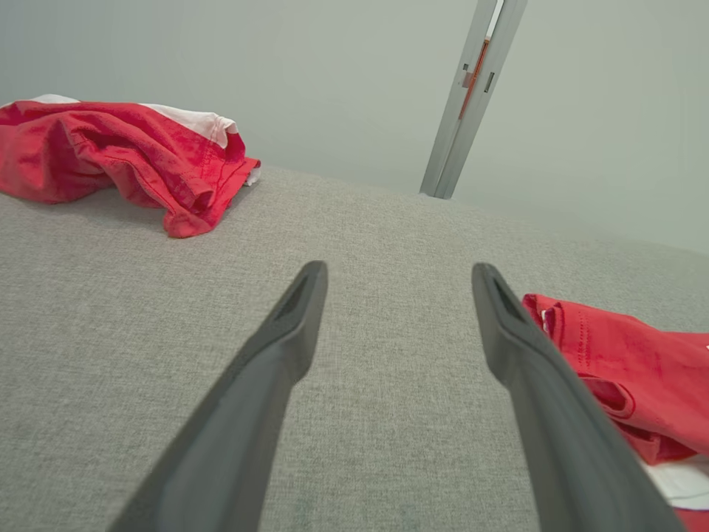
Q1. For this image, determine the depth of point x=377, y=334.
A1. ~9.6 inches.

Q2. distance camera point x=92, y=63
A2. ~25.0 inches.

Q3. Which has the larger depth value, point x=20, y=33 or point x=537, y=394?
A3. Point x=20, y=33.

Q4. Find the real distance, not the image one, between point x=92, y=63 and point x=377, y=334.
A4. ~28.8 inches.

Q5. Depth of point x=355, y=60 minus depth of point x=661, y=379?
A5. ~15.6 inches.

